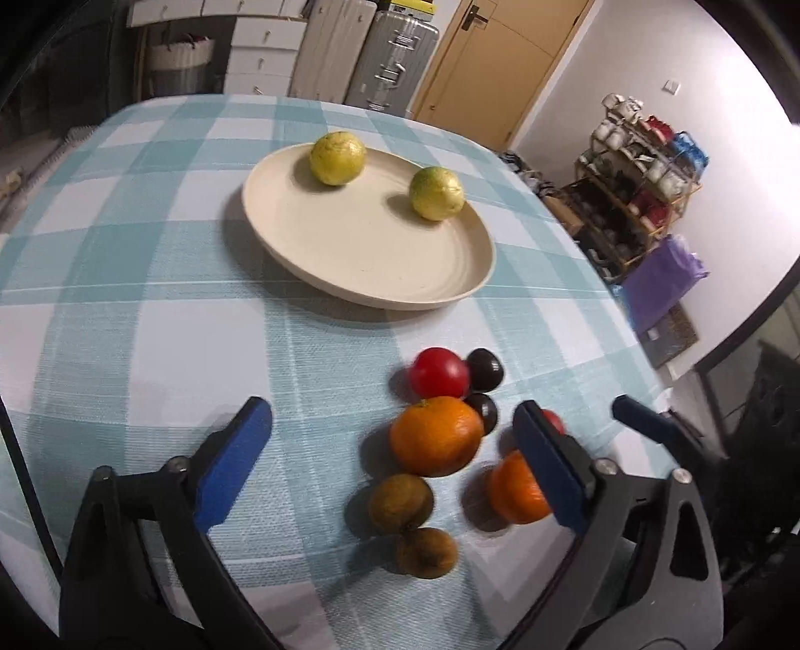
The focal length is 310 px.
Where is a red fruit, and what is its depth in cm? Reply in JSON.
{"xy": [437, 373], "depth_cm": 15.0}
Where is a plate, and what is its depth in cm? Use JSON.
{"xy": [356, 240], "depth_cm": 22.0}
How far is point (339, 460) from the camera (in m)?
0.130
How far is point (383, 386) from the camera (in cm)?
16.2
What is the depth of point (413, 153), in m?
0.379
